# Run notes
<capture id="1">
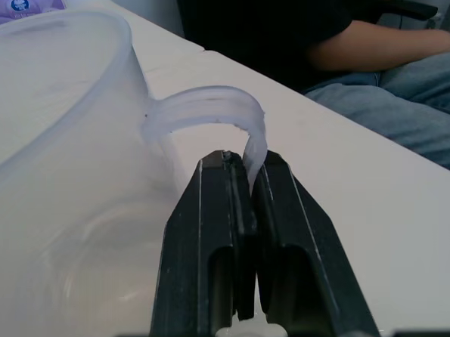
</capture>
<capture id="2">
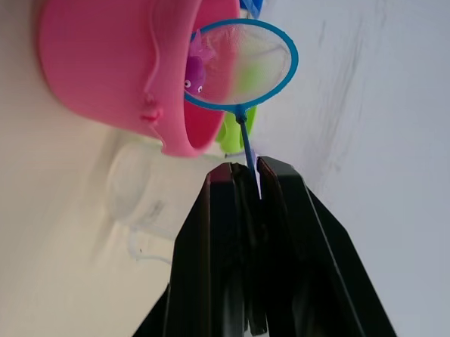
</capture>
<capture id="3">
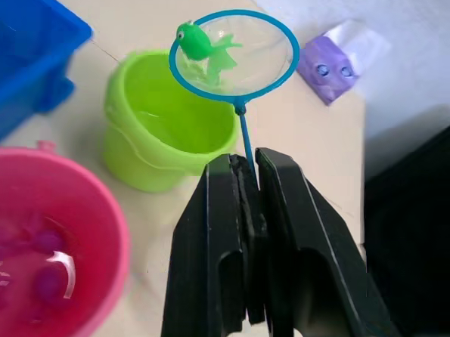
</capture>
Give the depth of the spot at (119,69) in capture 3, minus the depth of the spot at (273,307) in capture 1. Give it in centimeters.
14.4cm
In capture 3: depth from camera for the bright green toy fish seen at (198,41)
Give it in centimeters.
16.6cm
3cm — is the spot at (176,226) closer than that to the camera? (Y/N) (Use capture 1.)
N
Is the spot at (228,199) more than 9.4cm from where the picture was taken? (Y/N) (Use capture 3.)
N
